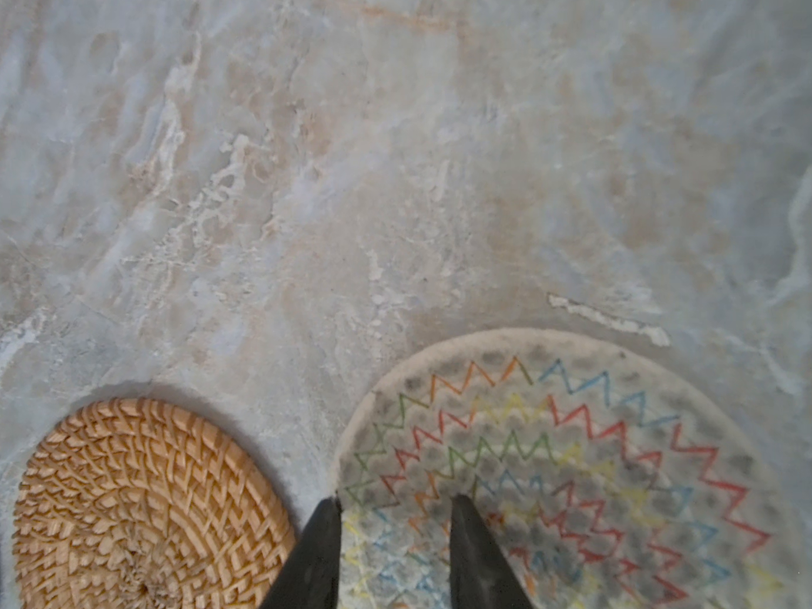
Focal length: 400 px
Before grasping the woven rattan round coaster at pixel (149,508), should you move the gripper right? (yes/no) No
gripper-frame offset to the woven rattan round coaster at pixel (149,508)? Left by 2.9 inches, down by 0.8 inches, forward by 0.7 inches
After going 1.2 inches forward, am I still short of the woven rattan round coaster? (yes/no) No
